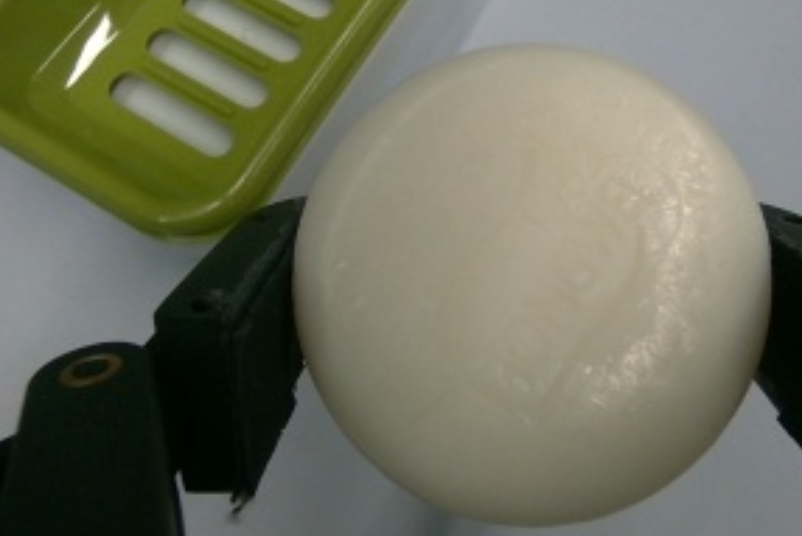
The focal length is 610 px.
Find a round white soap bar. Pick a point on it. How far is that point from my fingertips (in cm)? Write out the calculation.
Where the fingertips would meet: at (517, 240), depth: about 11.4 cm
Round white soap bar: at (534, 290), depth: about 7.2 cm
Forward = object depth - fingertip depth = 7.2 - 11.4 = -4.2 cm
Right of the fingertips: about -0.1 cm
Down from the fingertips: about 0.3 cm
Distance = sqrt(forward^2 + right^2 + down^2) = sqrt((-4.2)^2 + (-0.1)^2 + 0.3^2) = 4.2 cm
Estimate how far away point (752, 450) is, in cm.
16.6
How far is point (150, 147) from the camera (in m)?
0.17
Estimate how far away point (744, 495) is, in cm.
16.3
